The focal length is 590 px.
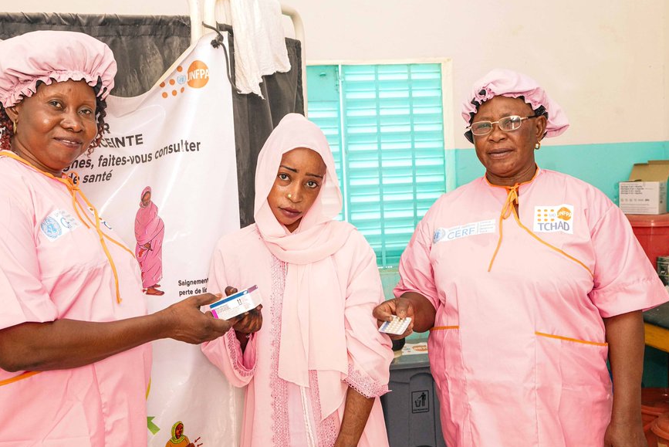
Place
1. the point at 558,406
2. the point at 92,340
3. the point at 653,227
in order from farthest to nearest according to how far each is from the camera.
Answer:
1. the point at 653,227
2. the point at 558,406
3. the point at 92,340

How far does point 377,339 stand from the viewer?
1.71 meters

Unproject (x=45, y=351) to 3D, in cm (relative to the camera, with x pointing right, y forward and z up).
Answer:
(-60, 119, -27)

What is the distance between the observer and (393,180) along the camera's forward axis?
3.55 metres

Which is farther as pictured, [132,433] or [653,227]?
[653,227]

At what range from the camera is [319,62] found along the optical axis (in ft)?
11.1

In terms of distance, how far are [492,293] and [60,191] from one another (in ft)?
3.94

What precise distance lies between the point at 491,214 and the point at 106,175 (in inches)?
48.2

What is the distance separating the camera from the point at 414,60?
11.4 feet

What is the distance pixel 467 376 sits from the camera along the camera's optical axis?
1.73 m

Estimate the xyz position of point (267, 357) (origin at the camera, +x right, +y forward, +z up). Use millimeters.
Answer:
(-198, 1702, -394)

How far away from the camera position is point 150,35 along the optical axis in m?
1.96

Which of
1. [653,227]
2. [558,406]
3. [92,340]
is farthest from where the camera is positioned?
[653,227]

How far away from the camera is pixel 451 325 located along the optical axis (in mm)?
1775

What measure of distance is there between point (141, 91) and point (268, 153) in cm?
52

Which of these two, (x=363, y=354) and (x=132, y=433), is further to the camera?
(x=363, y=354)

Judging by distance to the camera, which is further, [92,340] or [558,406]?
[558,406]

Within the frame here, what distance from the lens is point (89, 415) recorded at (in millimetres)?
1292

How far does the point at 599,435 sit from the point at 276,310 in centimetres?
99

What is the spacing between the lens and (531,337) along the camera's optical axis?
1668 mm

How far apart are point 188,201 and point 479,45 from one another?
2.33m

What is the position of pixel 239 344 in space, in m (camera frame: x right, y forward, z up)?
(-0.29, 1.75, -0.37)

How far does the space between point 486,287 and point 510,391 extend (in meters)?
0.30
